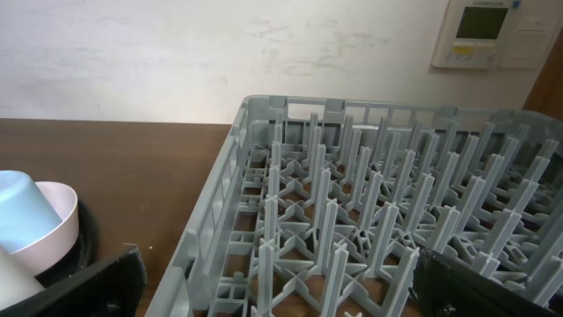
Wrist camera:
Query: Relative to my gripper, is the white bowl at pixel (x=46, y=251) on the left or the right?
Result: My answer: left.
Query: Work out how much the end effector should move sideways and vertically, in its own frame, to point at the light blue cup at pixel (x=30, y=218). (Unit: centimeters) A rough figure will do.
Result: To center the light blue cup at pixel (x=30, y=218) on the tool axis, the gripper moves 23 cm left and 9 cm down.
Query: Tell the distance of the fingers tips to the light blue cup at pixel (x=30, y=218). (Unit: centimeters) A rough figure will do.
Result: Around 28 cm to the light blue cup at pixel (x=30, y=218).
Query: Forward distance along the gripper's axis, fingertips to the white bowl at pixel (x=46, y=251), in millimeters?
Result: Around 131 mm forward.
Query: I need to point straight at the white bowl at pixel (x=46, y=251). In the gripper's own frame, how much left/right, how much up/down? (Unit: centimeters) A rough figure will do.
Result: To line the gripper up with the white bowl at pixel (x=46, y=251) in its own frame, it should move 22 cm left and 12 cm down.
